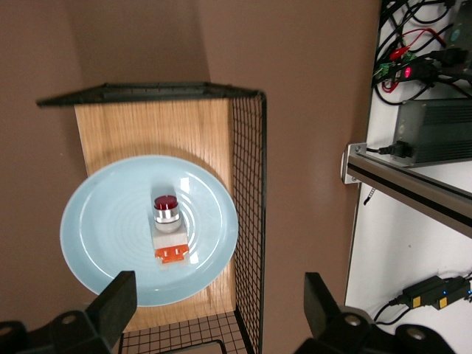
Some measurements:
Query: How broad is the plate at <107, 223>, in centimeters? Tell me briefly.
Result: About 18.4 centimeters.
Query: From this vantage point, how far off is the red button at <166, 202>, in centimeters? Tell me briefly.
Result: About 30.6 centimeters.
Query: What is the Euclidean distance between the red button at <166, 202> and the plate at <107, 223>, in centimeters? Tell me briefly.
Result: Close to 6.9 centimeters.
